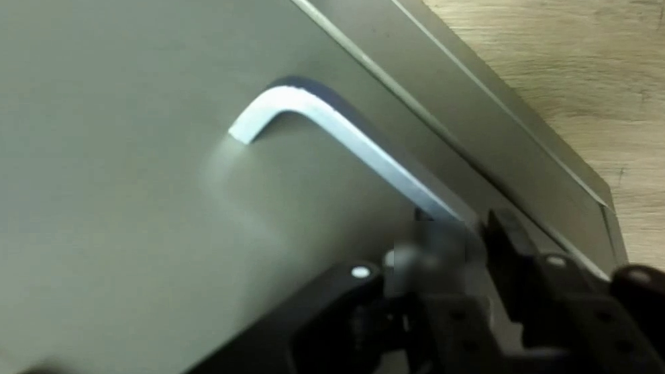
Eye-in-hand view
<question>camera to the silver handle at pixel column 366, row 152 distance pls</question>
<answer>about 15.6cm</answer>
<question>camera to the spot at column 578, row 227 distance pls</question>
<answer>about 29.1cm</answer>
<question>camera to the spot at column 530, row 250 distance pls</question>
<answer>about 13.3cm</answer>
<question>camera to the spot at column 156, row 219 distance pls</question>
<answer>about 13.1cm</answer>
